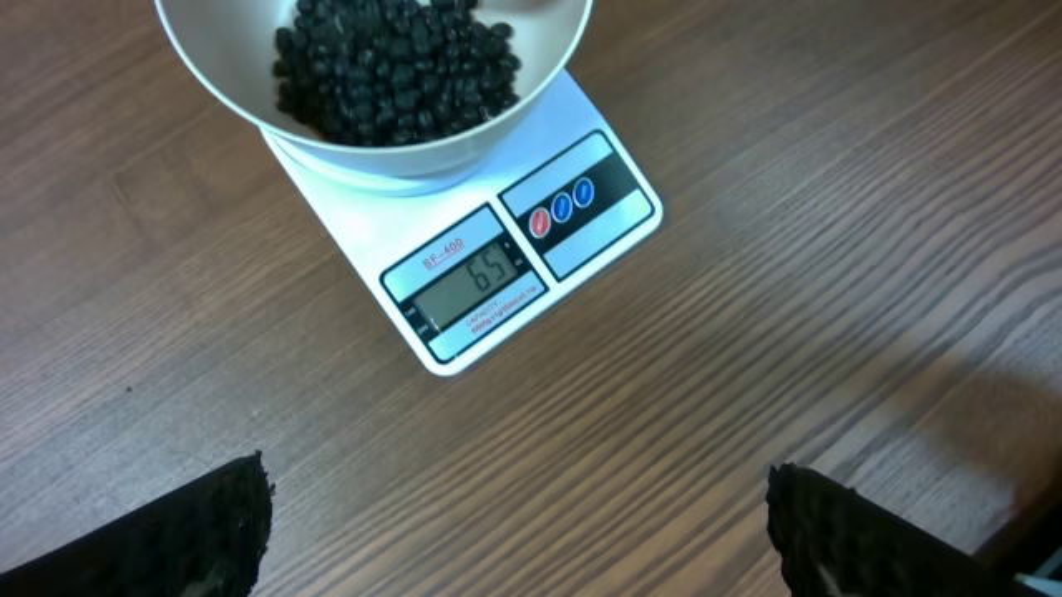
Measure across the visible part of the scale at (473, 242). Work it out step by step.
True span ≈ 15.0 cm
Edge pixels: (351, 260), (585, 95)
Span in the image = √((585 − 351)² + (260 − 95)²) = 286 px
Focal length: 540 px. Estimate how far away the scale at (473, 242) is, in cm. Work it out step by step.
Distance = focal length × true span ÷ span in the image = 540 × 15.0 ÷ 286 = 28.3 cm
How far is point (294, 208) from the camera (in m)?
0.29
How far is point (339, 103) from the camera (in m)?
0.24
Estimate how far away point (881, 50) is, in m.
0.34
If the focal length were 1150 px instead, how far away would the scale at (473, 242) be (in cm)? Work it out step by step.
Distance = focal length × true span ÷ span in the image = 1150 × 15.0 ÷ 286 = 60.3 cm
